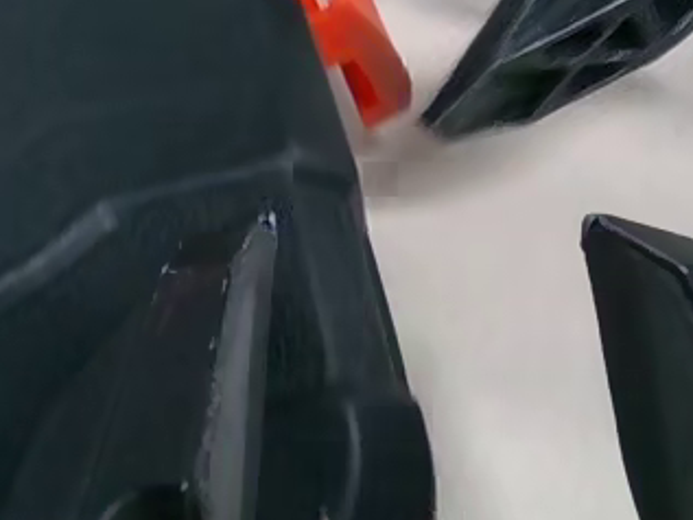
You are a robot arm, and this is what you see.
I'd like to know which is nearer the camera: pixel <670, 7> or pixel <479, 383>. pixel <670, 7>
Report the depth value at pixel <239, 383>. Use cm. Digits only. 7.4
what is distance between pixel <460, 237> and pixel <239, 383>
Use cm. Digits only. 9.6
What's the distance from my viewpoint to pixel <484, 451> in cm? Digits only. 14.6
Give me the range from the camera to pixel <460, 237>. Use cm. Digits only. 16.4
